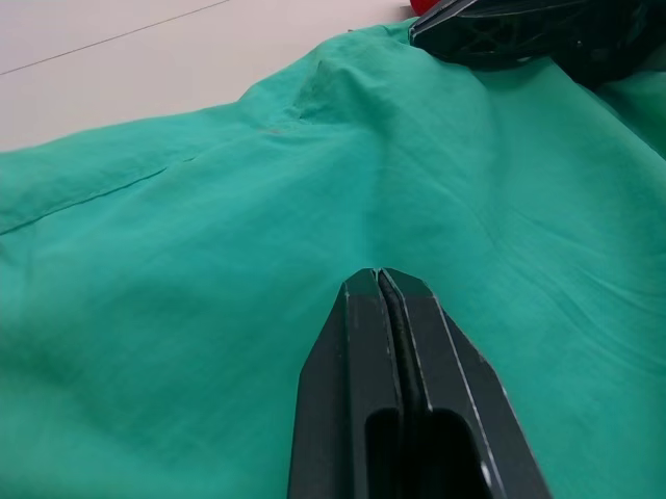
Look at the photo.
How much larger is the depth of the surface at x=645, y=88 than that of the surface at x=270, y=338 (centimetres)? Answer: Roughly 6.3 cm
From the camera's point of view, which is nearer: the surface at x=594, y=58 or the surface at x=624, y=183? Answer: The surface at x=624, y=183
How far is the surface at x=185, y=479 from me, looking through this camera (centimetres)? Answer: Roughly 7.4 cm
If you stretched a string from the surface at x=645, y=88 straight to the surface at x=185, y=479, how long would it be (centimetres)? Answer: Roughly 19.3 cm
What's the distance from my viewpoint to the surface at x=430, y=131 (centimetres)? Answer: Roughly 12.2 cm
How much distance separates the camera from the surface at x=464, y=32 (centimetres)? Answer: Roughly 14.8 cm
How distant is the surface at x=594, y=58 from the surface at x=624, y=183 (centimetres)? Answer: Roughly 6.5 cm
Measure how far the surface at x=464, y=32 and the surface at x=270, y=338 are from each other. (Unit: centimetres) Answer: Roughly 13.1 cm
